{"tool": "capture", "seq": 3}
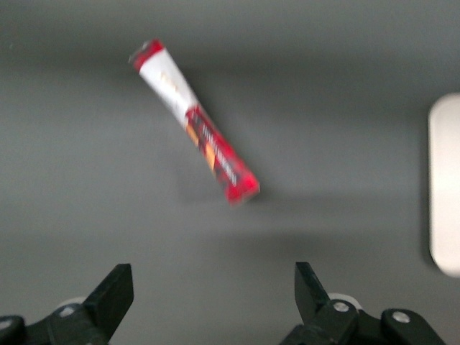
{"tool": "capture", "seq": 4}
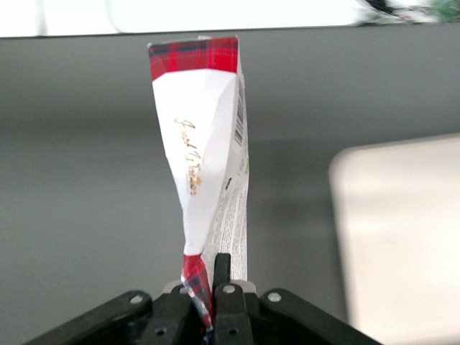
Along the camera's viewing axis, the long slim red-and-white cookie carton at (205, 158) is 10.7 centimeters out.
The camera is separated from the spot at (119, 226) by 36.0 centimeters.
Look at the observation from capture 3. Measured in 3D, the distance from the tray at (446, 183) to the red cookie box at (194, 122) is 38.4 centimeters.
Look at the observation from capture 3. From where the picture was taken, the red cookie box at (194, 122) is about 33.8 centimeters away.
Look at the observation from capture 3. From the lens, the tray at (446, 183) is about 41.9 centimeters away.
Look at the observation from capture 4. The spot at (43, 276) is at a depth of 35.7 centimeters.
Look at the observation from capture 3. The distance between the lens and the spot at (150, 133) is 42.2 centimeters.
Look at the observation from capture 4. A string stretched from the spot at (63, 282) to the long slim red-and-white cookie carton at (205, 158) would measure 35.6 centimeters.
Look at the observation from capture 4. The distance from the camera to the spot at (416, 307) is 37.4 centimeters.
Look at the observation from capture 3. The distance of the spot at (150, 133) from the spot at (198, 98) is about 9.0 centimeters.
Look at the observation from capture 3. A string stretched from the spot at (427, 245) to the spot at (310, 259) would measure 18.2 centimeters.
